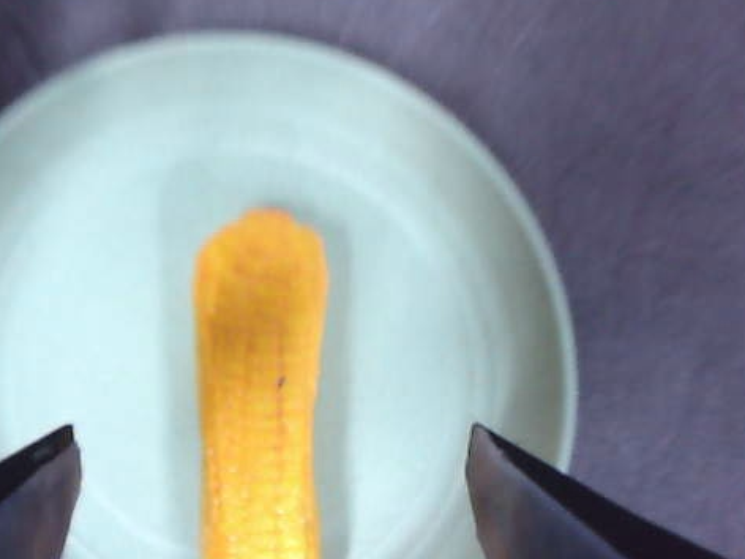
1. For this frame, decide whether the end effector is aligned with the cob to within 2 inches. (Y/N)
Y
2. Forward gap along the tool axis between gripper tips and the cob?
roughly 2 inches
